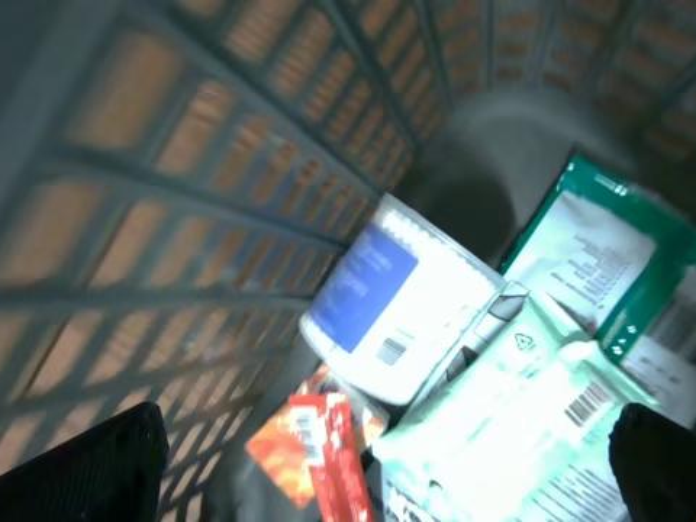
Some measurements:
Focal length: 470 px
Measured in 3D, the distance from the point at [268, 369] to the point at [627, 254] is 0.216 m.
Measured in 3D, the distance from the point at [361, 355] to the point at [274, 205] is 0.084 m.
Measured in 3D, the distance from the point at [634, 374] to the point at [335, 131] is 0.207 m.
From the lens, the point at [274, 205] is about 0.180 m away.
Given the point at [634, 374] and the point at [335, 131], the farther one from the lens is the point at [634, 374].
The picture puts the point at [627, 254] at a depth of 0.250 m.
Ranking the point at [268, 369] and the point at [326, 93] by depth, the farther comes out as the point at [268, 369].
